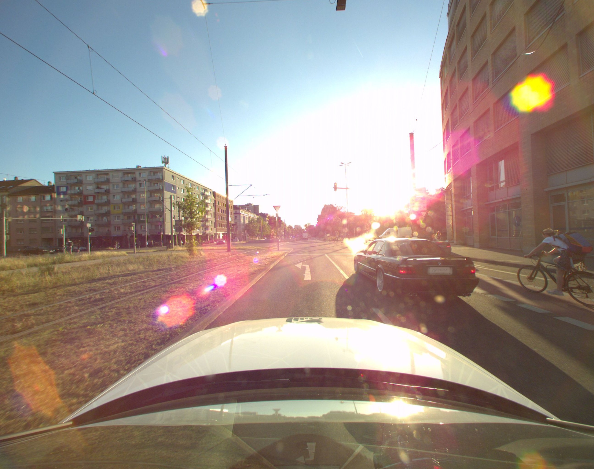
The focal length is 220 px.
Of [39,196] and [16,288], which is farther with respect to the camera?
[39,196]

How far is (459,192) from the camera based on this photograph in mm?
23200

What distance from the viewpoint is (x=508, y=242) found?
15.9 metres

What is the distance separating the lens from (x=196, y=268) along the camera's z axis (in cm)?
1139

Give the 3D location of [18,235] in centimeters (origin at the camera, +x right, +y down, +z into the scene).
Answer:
(-7753, 48, 6091)

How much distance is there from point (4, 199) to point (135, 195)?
37664 millimetres

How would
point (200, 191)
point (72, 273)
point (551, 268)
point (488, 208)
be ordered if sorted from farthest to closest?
point (200, 191) → point (488, 208) → point (72, 273) → point (551, 268)

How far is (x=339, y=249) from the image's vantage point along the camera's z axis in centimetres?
2302

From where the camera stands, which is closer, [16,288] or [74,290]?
[74,290]

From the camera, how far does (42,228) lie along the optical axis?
60.1m

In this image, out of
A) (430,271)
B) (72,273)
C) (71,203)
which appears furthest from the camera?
(71,203)

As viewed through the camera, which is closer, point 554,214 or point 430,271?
point 430,271

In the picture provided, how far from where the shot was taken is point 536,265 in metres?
5.47

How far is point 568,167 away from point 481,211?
688 centimetres

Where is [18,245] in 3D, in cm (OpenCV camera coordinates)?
(-7755, 322, 6093)

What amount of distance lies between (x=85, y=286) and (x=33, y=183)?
310 ft

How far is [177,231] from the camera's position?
5908cm

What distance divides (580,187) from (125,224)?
76380mm

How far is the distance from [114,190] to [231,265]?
67826 millimetres

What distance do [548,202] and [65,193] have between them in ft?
299

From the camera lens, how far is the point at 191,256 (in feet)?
56.7

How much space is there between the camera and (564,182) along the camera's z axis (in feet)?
38.6

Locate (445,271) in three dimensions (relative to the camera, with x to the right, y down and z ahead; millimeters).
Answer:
(2946, 778, 4541)
